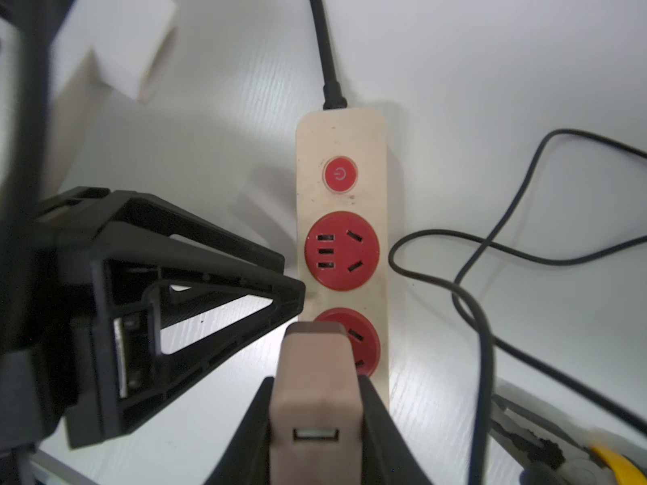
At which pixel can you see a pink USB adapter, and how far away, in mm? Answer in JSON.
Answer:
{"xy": [314, 361], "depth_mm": 86}

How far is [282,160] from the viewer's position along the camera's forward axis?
0.571 feet

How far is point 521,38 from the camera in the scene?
155 millimetres

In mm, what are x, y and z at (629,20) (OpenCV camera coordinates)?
(163, -111, 149)

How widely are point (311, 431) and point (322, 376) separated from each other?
0.043 ft

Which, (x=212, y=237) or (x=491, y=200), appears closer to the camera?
(x=212, y=237)

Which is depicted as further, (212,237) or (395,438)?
(212,237)

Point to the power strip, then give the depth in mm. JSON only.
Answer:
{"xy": [343, 134], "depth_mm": 140}

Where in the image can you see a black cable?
(22, 168)

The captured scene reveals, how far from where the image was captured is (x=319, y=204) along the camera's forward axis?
14.2 centimetres

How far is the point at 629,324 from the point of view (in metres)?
0.151

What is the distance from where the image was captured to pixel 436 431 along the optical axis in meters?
0.165

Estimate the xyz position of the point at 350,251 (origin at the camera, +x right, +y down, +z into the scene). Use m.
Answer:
(0.014, 0.004, 0.140)

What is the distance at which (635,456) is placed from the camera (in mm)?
151

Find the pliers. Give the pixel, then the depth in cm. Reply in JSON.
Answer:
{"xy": [550, 453], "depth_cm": 14.1}

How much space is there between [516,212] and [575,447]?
11.3 centimetres

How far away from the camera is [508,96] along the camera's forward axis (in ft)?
0.514

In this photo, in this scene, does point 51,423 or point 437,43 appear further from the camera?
point 437,43

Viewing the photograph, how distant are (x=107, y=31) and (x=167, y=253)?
63mm

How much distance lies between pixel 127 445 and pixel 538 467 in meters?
0.249

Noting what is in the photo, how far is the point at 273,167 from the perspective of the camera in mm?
175
